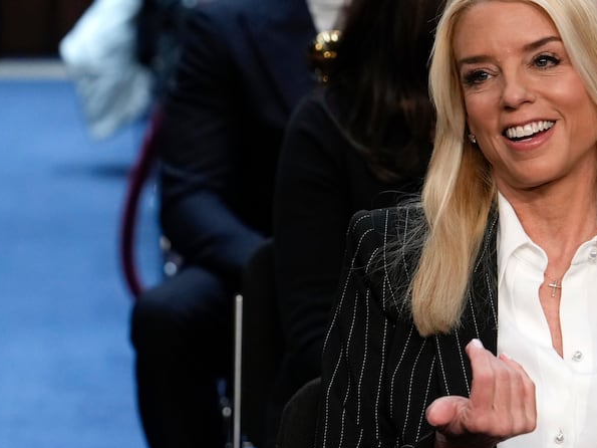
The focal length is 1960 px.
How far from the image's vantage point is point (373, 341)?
2434 mm

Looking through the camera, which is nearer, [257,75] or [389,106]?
[389,106]

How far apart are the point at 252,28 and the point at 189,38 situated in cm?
15

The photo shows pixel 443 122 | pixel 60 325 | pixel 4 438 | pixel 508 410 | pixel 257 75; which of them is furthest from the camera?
pixel 60 325

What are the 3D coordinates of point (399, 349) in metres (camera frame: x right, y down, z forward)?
(0.12, 0.15, 2.42)

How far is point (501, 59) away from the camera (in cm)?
249

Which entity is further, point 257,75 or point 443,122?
point 257,75

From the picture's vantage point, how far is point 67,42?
838 cm

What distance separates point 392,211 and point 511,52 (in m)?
0.25

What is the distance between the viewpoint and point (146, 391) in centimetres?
389

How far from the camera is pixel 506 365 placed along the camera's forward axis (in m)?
2.13

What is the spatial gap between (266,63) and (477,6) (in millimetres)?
1553

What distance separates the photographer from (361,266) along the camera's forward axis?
8.19 ft

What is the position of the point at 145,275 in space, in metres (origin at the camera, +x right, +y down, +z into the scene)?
(-0.56, 0.19, 7.25)

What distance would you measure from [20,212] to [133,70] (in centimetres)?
77

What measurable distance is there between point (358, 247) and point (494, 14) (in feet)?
1.09

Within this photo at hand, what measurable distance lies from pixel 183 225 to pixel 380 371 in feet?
5.44

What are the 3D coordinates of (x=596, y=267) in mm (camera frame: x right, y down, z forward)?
(365, 55, 2468)

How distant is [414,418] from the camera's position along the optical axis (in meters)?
2.37

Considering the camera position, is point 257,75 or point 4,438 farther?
point 4,438

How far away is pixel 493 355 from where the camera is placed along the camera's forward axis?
2252 mm

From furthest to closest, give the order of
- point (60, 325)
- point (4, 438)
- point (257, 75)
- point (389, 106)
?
point (60, 325) → point (4, 438) → point (257, 75) → point (389, 106)

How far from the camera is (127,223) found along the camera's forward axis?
5433 mm
